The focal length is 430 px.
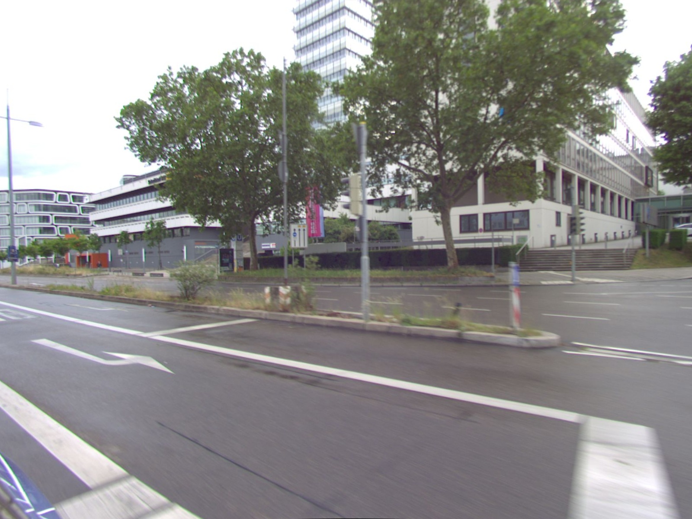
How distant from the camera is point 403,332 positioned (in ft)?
29.0

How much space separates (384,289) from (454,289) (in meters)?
3.94

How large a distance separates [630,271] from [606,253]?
9.49 feet

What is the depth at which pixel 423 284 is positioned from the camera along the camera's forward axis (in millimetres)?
23914

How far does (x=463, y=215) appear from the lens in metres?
39.1

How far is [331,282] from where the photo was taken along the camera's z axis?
26846 millimetres

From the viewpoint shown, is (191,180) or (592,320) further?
(191,180)

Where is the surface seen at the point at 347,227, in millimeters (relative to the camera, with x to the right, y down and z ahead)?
(153, -3564, 49913)

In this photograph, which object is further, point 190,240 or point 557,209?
point 190,240

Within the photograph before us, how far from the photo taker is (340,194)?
33.1 metres

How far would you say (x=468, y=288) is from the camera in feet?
73.5

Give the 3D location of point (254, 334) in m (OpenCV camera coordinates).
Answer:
(-2.49, 1.98, 11.73)

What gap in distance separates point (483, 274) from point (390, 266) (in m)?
7.34

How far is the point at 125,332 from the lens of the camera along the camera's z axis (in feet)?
37.4

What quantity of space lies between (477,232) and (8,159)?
38017mm

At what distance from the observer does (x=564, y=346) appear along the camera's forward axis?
23.9 ft

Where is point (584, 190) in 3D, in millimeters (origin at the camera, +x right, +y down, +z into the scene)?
(25731, -7269, 46017)

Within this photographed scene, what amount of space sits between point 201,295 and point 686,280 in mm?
22653

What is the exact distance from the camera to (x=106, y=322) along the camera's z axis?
45.1ft

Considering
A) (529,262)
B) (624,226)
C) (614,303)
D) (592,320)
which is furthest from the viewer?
(624,226)

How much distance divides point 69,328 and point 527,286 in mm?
19843

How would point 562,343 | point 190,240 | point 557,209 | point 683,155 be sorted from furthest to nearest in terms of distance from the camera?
point 190,240
point 557,209
point 683,155
point 562,343

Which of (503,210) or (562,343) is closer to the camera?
(562,343)
